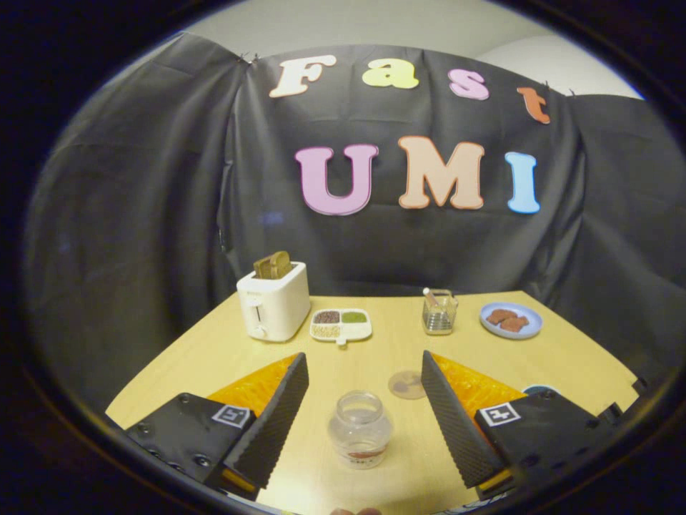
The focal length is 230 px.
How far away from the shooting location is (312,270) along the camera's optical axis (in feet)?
2.892

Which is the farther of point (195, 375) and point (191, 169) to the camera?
point (191, 169)

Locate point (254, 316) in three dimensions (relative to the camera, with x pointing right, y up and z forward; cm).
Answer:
(-19.9, -14.6, 48.1)

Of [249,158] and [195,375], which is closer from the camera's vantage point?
[195,375]

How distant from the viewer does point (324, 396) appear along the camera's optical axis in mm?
346

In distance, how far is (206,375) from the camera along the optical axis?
1.221 feet

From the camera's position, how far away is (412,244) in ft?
2.719

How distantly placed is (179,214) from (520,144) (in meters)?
1.359

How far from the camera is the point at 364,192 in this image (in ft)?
2.602

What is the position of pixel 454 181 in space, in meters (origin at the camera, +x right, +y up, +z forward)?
(0.399, 0.329, 0.754)

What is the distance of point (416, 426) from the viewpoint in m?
0.261

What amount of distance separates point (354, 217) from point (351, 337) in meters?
0.486

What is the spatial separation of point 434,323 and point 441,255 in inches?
15.89

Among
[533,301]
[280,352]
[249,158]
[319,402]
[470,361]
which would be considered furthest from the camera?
[249,158]

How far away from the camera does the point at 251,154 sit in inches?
30.14

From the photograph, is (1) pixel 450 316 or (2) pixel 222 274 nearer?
(1) pixel 450 316

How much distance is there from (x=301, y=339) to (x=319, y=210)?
1.672 feet

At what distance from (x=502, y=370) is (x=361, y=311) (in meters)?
0.403

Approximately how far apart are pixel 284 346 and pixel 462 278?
72.2 centimetres

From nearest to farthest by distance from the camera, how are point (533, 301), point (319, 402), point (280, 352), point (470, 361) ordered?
point (319, 402), point (470, 361), point (280, 352), point (533, 301)

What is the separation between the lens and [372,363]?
431 millimetres

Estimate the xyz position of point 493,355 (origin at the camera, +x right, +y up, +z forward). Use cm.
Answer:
(33.0, -25.3, 40.2)

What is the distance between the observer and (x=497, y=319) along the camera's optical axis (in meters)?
0.529
